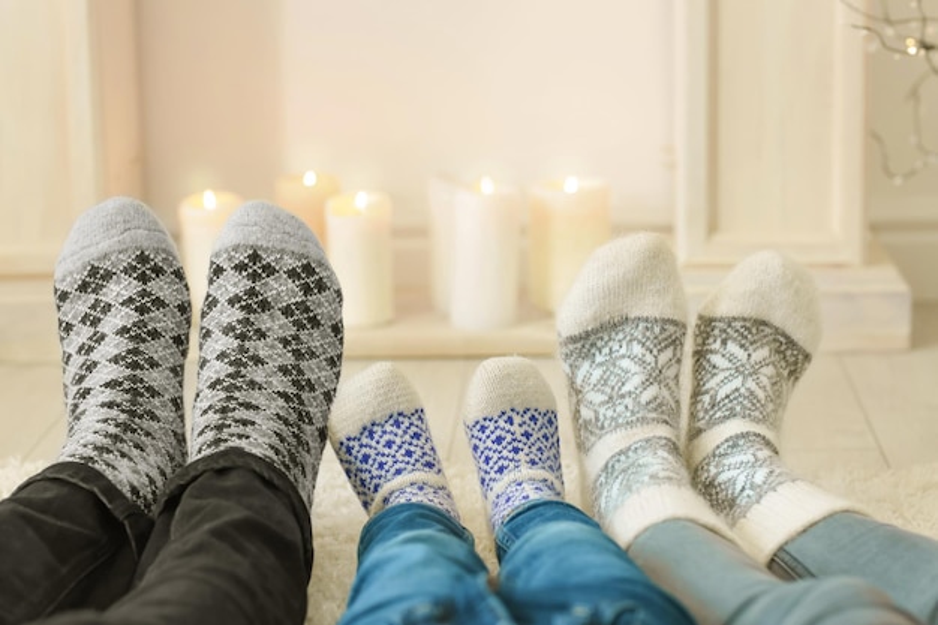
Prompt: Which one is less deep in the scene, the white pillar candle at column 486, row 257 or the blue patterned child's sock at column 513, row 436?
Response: the blue patterned child's sock

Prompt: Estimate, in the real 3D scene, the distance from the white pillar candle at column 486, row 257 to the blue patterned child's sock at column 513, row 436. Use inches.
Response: 20.8 in

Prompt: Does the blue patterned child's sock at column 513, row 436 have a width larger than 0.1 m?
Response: no

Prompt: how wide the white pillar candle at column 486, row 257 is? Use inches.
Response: 2.6 in

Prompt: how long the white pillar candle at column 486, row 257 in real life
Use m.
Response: 0.148 m

